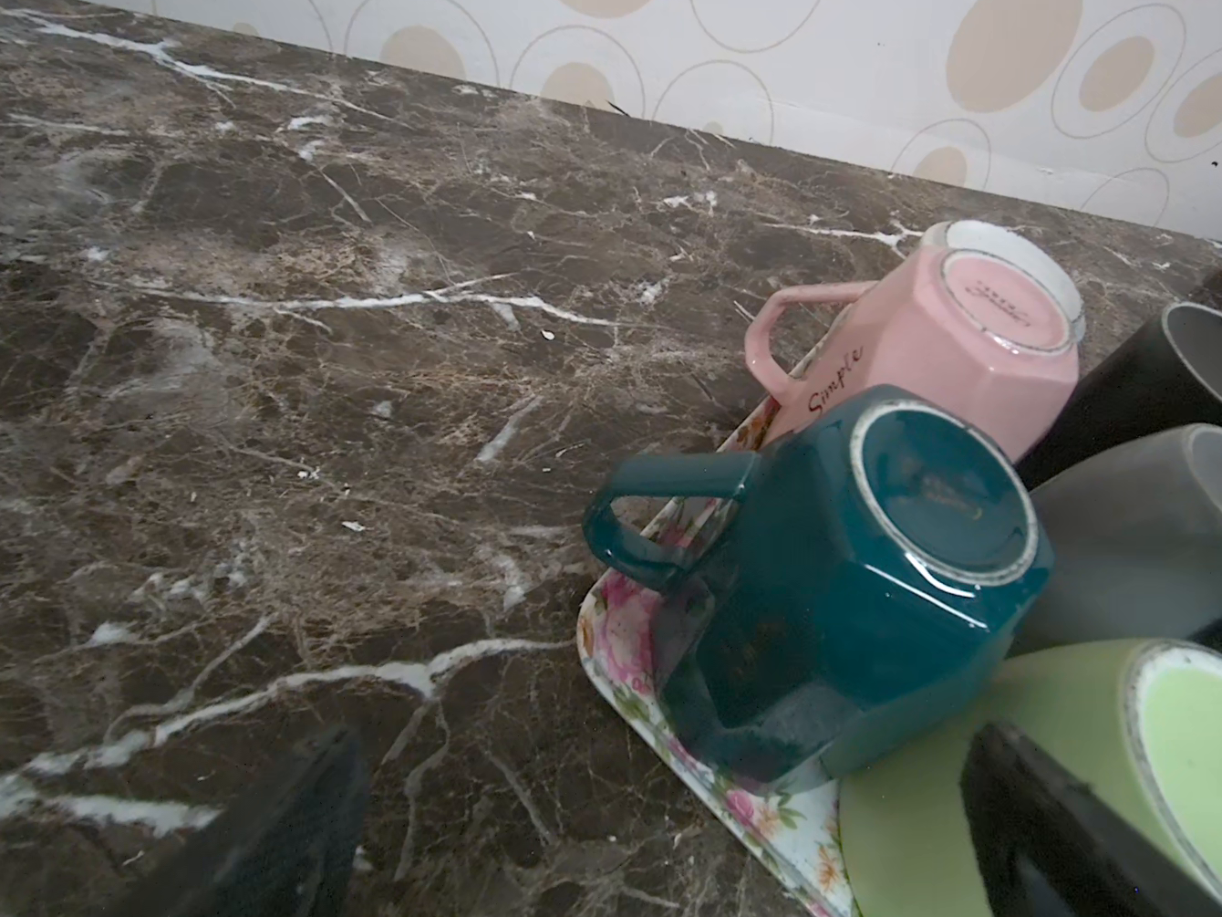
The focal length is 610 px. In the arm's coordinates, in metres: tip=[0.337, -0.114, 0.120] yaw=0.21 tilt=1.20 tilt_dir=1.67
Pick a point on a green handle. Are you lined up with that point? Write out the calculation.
Green handle: at (624, 557)
Spot straight below the gripper: (547, 871)
Gap right in the image ≈ 0.009 m
Gap up in the image ≈ 0.071 m
Image right, in the arm's axes = (cos(yaw), sin(yaw)) = (cos(0.21), sin(0.21)) = (0.978, 0.208)
Image up, in the arm's axes = (-sin(yaw), cos(yaw)) = (-0.208, 0.978)
Move = gap right × image right + gap up × image up = 0.009 × (0.978, 0.208) + 0.071 × (-0.208, 0.978) = (-0.006, 0.071) m
New position = tip + move = (0.337, -0.114) + (-0.006, 0.071) = (0.331, -0.043) m
Length of the move = √((-0.006)² + 0.071²) = 0.071 m
Lined up (within 0.02 m)? 0.071 ≥ 0.02, so no
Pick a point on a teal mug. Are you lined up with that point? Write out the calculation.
Teal mug: at (836, 622)
Spot straight below the gripper: (547, 871)
Gap right in the image ≈ 0.048 m
Gap up in the image ≈ 0.034 m
Image right, in the arm's axes = (cos(yaw), sin(yaw)) = (cos(0.21), sin(0.21)) = (0.978, 0.208)
Image up, in the arm's axes = (-sin(yaw), cos(yaw)) = (-0.208, 0.978)
Move = gap right × image right + gap up × image up = 0.048 × (0.978, 0.208) + 0.034 × (-0.208, 0.978) = (0.040, 0.043) m
New position = tip + move = (0.337, -0.114) + (0.040, 0.043) = (0.377, -0.071) m
Length of the move = √(0.040² + 0.043²) = 0.059 m
Lined up (within 0.02 m)? 0.059 ≥ 0.02, so no
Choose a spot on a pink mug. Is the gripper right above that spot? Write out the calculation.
Pink mug: at (957, 329)
Spot straight below the gripper: (547, 871)
Gap right in the image ≈ 0.095 m
Gap up in the image ≈ 0.117 m
Image right, in the arm's axes = (cos(yaw), sin(yaw)) = (cos(0.21), sin(0.21)) = (0.978, 0.208)
Image up, in the arm's axes = (-sin(yaw), cos(yaw)) = (-0.208, 0.978)
Move = gap right × image right + gap up × image up = 0.095 × (0.978, 0.208) + 0.117 × (-0.208, 0.978) = (0.069, 0.134) m
New position = tip + move = (0.337, -0.114) + (0.069, 0.134) = (0.406, 0.020) m
Length of the move = √(0.069² + 0.134²) = 0.151 m
Lined up (within 0.02 m)? 0.151 ≥ 0.02, so no
